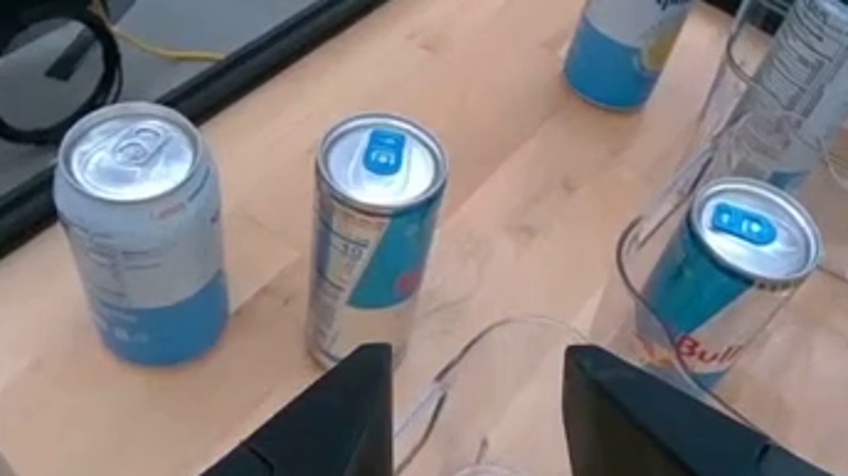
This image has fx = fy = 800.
The left/right gap between the gripper fingers and the soda can @ (x=134, y=166) measures 12.2 cm left.
The axial distance from the jaws to the blue aluminium can @ (x=743, y=252) is 19.0 cm.
In the photo, the blue aluminium can @ (x=743, y=252) is found to the right of the gripper.
